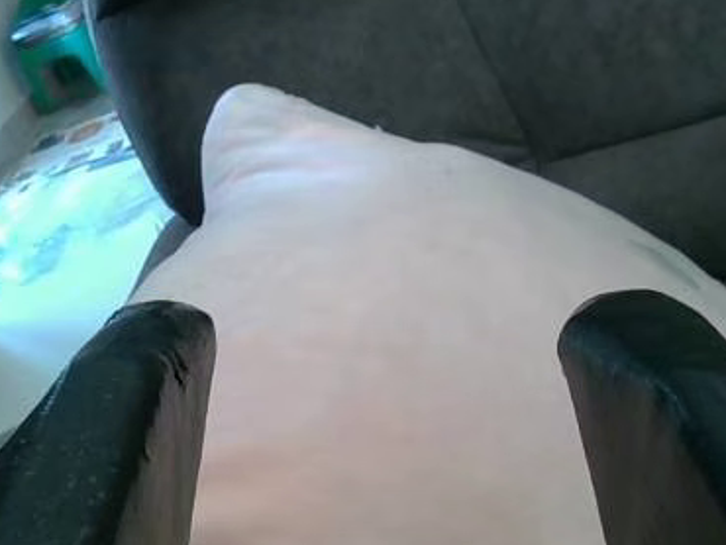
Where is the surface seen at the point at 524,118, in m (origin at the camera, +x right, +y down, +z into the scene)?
(0.114, -0.110, 0.566)

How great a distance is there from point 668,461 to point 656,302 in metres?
0.028

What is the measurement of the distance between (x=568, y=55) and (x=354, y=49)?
14.8 cm

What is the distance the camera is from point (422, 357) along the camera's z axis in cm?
25.1

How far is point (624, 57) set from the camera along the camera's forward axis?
1.794 ft

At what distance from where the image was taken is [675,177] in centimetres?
56.5

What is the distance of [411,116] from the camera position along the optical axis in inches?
22.38

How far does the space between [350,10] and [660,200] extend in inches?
10.18

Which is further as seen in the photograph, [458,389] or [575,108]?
[575,108]

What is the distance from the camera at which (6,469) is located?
62mm

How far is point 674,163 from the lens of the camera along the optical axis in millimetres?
564

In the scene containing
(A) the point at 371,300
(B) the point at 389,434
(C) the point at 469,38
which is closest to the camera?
(B) the point at 389,434

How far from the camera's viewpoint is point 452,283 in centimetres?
28.3

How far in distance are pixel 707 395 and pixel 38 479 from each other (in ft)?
0.191

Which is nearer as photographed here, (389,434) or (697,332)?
(697,332)

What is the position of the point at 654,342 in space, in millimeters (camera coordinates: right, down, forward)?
(31, 7, 85)

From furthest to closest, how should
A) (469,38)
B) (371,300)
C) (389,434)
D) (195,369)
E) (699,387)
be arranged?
(469,38) > (371,300) > (389,434) > (195,369) > (699,387)

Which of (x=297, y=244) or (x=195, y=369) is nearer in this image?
(x=195, y=369)

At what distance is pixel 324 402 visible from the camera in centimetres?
23.4

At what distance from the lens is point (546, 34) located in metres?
0.549

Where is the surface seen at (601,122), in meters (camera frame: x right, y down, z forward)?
(0.167, -0.106, 0.563)

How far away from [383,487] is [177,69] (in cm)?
45.8

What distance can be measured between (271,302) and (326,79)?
0.328 m
